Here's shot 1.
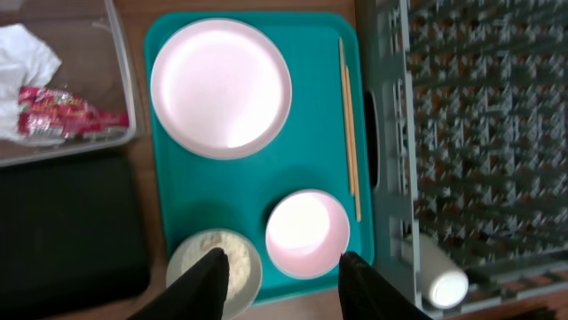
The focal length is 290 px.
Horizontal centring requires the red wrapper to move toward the right.
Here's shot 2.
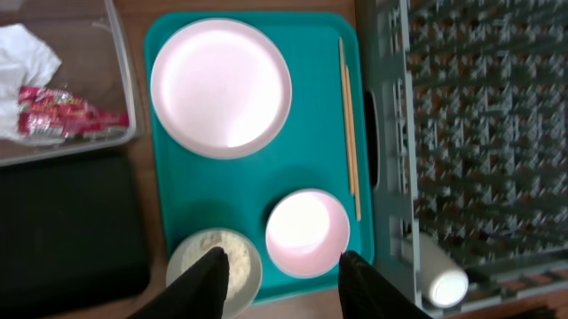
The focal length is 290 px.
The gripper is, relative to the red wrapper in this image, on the right.
